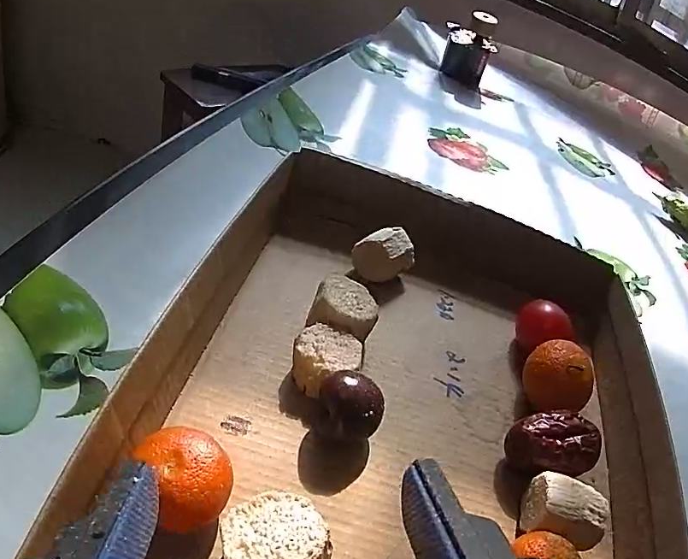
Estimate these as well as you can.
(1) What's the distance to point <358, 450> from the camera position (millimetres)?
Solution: Somewhere near 188 millimetres.
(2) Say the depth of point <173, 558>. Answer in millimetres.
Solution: The depth is 140 millimetres.
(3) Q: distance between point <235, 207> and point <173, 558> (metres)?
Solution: Approximately 0.190 metres.
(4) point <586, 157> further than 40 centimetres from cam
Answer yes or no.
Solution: Yes
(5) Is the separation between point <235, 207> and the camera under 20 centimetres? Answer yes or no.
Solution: No
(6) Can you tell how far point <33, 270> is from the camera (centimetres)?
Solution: Close to 18.6 centimetres.
